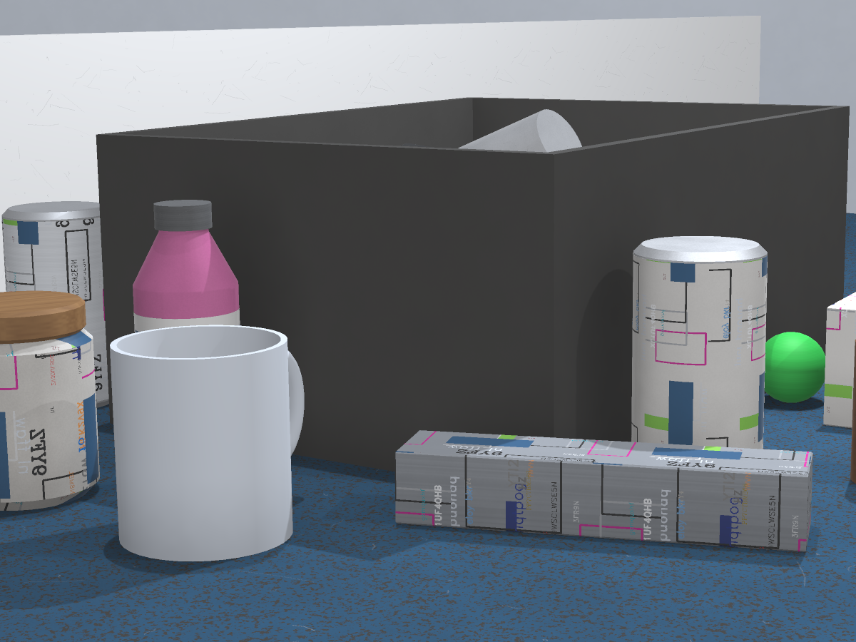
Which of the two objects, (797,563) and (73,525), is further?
(73,525)

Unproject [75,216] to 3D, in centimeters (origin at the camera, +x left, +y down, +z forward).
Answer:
(21.0, -6.2, 101.7)

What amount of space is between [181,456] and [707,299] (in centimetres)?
26.2

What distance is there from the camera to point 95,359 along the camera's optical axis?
1.037 metres

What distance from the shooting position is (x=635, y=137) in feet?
4.011

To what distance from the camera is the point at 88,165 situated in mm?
1372

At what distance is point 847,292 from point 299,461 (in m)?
0.662

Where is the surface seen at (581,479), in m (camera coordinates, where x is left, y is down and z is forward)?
(-0.070, 0.072, 0.778)

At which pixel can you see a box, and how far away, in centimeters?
(606, 489), 77.6 centimeters

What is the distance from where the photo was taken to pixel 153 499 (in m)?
0.755

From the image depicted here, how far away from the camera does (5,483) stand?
827mm

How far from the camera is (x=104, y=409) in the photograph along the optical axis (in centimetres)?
104.2

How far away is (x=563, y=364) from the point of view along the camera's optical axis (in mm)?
840

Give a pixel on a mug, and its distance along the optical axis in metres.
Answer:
[205,440], 0.746 metres

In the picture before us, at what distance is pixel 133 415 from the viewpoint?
753mm

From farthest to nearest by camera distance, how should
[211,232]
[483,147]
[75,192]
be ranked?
[75,192] → [483,147] → [211,232]

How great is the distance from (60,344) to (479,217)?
0.213 meters

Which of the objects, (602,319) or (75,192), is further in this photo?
(75,192)

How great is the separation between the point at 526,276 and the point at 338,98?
752 mm
